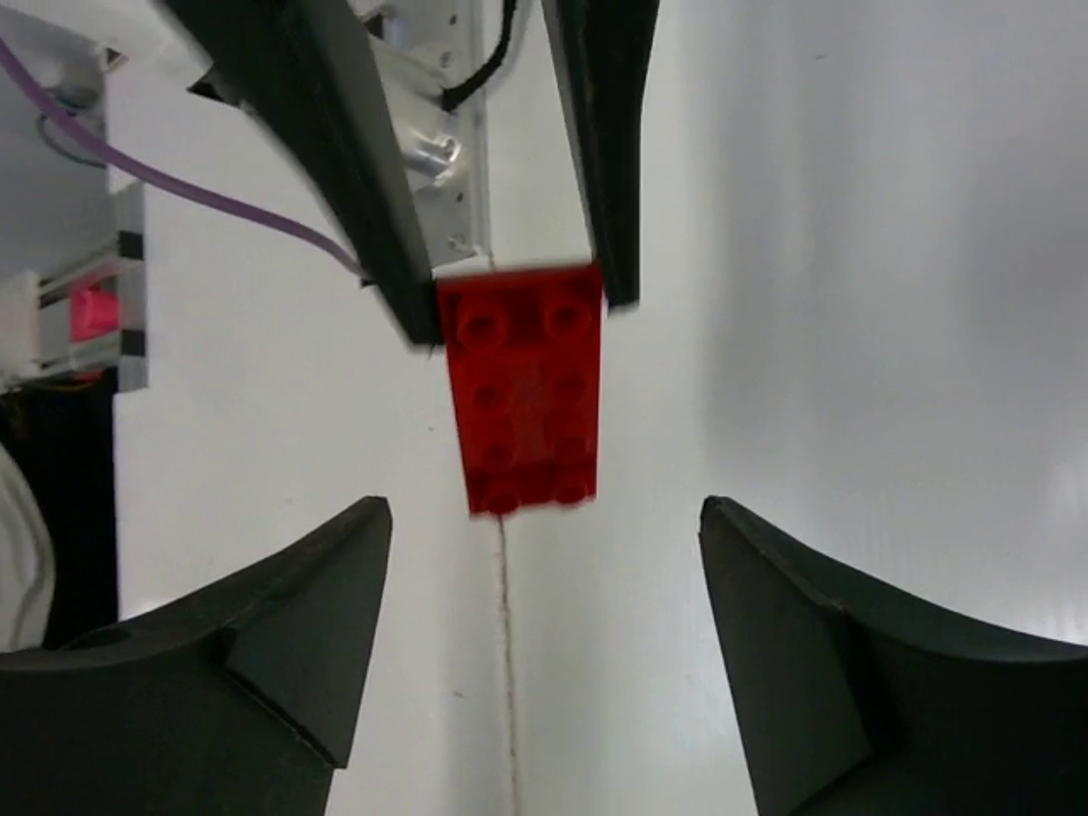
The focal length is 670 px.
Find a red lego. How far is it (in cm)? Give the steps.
Location: (522, 330)
Opposite edges: (455, 400), (598, 383)
Apparent span = sqrt((598 - 455)**2 + (400 - 383)**2) = 144 px
Actual span ~ 3.0 cm
Distance from the camera = focal length * actual span / apparent span = 670 * 3.0 / 144 = 14.0 cm
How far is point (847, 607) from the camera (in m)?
0.085
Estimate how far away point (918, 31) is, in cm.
28.2
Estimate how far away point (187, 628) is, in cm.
7.8
